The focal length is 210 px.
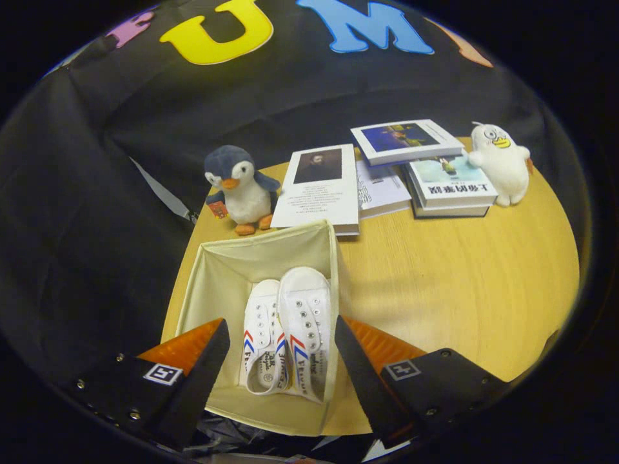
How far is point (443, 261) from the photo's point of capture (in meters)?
0.318

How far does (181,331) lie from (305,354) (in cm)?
15.6

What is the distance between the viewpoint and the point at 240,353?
11.73 inches

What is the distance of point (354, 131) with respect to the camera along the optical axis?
1.580 ft

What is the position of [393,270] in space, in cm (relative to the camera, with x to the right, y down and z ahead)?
(14.7, 7.5, 34.3)

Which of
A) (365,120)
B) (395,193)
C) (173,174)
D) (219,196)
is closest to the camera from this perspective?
(395,193)

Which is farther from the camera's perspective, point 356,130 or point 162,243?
point 162,243

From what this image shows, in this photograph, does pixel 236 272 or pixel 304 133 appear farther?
pixel 304 133

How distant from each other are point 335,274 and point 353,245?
0.218m

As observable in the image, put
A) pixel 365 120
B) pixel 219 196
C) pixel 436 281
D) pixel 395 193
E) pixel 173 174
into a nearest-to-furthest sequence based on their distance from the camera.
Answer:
pixel 436 281, pixel 395 193, pixel 219 196, pixel 365 120, pixel 173 174

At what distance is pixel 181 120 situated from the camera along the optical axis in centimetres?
56.0

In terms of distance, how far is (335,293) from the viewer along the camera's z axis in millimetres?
178

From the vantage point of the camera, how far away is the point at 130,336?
522 millimetres

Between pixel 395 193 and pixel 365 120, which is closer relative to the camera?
pixel 395 193

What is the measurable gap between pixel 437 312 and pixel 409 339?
6.6cm

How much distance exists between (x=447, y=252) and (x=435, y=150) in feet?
0.788

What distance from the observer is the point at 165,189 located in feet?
3.002

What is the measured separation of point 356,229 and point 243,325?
10.89 inches

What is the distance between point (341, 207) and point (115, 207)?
33.50 inches

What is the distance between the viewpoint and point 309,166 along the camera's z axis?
0.489 m

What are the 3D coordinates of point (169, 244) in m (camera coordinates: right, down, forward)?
(-0.645, 0.062, 0.825)

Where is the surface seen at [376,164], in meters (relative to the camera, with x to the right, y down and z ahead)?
(0.143, -0.162, 0.408)

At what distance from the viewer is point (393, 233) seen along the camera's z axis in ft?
1.267
